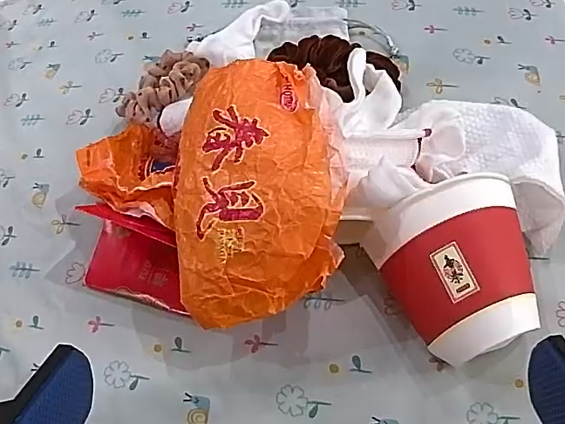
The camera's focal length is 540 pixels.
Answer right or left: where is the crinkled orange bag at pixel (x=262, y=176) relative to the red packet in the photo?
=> right
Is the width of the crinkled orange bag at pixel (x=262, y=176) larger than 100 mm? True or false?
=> false
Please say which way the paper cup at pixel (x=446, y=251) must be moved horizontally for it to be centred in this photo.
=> left
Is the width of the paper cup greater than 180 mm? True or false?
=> false
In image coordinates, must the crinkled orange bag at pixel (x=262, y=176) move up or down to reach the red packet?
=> down
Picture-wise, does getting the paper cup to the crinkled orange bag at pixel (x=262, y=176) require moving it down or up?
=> up
